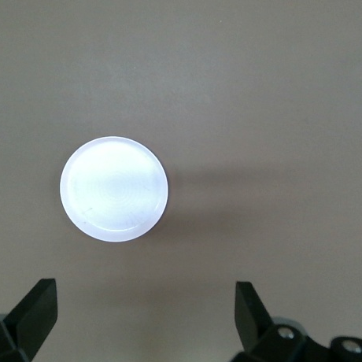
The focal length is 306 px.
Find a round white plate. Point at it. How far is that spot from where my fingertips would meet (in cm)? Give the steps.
Where the fingertips would meet: pixel (148, 288), depth ≈ 16.4 cm
Round white plate: pixel (115, 189), depth ≈ 53.6 cm
Ahead = object depth - fingertip depth = 53.6 - 16.4 = 37.2 cm
Right of the fingertips ≈ -8.3 cm
Down from the fingertips ≈ -3.8 cm
Straight-line distance = sqrt(ahead^2 + right^2 + down^2) = sqrt(37.2^2 + (-8.3)^2 + (-3.8)^2) = 38.3 cm
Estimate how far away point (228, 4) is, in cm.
49.2
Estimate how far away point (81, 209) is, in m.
0.54
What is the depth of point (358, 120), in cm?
52.5
